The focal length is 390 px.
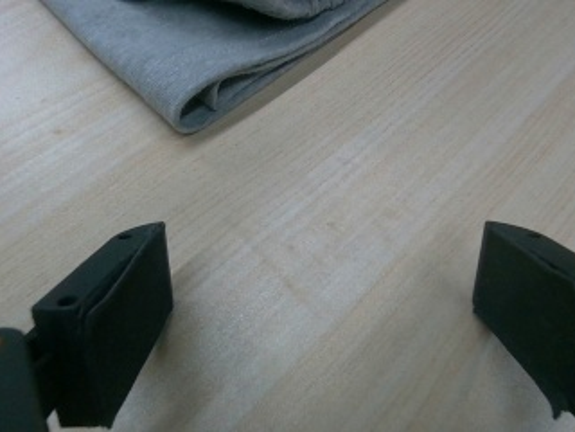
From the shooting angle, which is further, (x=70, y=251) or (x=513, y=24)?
(x=513, y=24)

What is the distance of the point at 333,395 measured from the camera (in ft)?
0.31

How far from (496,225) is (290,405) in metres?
0.06

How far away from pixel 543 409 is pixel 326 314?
0.186 feet

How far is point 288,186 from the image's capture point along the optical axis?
0.403 ft

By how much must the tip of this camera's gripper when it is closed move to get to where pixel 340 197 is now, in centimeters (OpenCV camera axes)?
(0.5, -1.3, 0.8)

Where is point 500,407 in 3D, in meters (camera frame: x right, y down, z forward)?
(0.051, 0.046, 0.093)

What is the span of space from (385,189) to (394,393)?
59mm

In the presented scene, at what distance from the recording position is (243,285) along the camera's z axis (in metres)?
0.11

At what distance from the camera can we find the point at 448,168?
127 mm

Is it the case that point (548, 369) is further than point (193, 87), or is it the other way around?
point (193, 87)

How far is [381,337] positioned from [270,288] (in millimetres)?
32

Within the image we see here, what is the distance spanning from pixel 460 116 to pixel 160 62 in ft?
0.35

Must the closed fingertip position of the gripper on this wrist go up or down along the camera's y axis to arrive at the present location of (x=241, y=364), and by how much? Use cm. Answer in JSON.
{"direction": "down", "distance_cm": 2.9}

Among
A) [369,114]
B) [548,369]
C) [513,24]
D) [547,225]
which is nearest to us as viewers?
[548,369]

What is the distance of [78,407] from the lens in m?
0.06

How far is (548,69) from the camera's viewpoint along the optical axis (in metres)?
0.15

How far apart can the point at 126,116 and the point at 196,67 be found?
30mm

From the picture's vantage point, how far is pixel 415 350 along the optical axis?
3.90 inches

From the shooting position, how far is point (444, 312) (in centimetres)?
10.4

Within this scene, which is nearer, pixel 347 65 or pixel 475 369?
pixel 475 369

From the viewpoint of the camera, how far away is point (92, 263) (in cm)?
7.0

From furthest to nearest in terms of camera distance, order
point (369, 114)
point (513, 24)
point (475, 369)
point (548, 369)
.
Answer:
point (513, 24)
point (369, 114)
point (475, 369)
point (548, 369)

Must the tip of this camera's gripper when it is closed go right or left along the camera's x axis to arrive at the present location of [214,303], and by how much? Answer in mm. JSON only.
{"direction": "left", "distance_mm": 31}

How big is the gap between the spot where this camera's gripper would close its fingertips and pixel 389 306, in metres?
0.03

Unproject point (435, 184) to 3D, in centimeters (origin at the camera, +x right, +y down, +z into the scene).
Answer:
(4.8, -1.0, 12.4)

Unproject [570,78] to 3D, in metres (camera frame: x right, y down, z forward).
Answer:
(0.111, -0.054, 0.149)
